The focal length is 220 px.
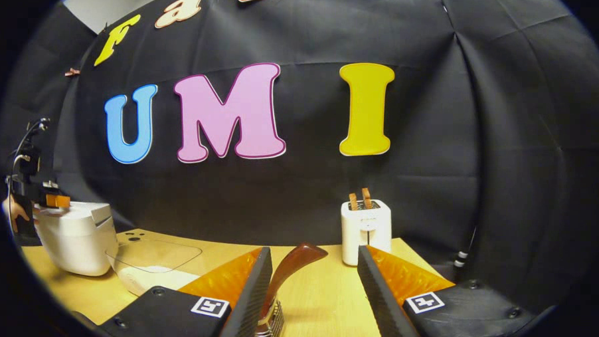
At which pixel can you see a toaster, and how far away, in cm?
[365,230], 45.3 cm

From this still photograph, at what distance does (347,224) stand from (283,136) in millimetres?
317

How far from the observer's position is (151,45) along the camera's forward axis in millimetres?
561

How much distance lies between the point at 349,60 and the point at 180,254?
2.840ft

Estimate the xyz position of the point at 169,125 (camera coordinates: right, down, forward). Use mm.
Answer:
(-431, -154, 596)

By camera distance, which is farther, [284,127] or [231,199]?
[231,199]

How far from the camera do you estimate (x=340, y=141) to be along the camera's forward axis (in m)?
0.584

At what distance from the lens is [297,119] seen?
57.3 cm

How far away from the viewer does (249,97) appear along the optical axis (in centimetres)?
56.6

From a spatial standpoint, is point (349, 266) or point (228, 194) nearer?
point (349, 266)

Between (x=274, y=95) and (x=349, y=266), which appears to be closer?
(x=349, y=266)

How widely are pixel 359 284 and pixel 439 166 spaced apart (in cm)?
42.4

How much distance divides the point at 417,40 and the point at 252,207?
0.809 m

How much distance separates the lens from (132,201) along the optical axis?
670mm

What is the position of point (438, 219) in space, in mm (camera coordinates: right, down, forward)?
(424, 186, 537)

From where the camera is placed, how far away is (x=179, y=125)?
0.595 m

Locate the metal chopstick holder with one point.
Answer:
(271, 330)

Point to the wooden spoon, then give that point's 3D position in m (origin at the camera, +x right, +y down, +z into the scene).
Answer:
[287,267], at (-0.013, 0.117, 0.200)

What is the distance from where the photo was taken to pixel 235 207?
2.169 feet

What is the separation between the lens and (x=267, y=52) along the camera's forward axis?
551 mm
